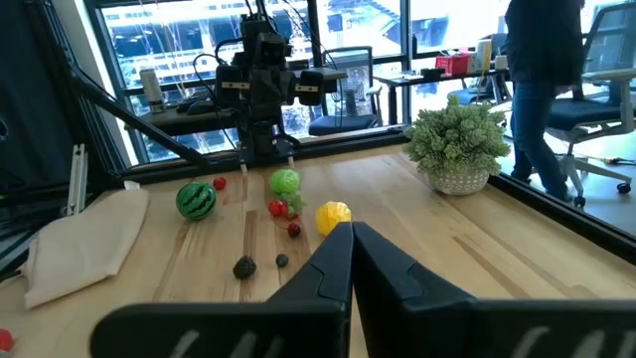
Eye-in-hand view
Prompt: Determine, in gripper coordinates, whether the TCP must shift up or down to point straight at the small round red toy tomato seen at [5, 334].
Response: down

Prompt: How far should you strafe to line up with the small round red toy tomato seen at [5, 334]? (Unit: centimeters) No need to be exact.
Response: left by 31 cm

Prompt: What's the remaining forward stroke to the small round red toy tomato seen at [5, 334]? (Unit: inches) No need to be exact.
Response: 5 in

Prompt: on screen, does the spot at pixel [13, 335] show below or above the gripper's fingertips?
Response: below

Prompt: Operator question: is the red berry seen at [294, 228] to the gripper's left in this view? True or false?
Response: true

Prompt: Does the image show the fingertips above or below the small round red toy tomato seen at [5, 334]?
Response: above

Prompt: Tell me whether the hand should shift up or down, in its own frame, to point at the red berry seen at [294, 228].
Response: down

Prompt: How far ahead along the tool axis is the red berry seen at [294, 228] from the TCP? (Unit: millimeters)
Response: 298 mm

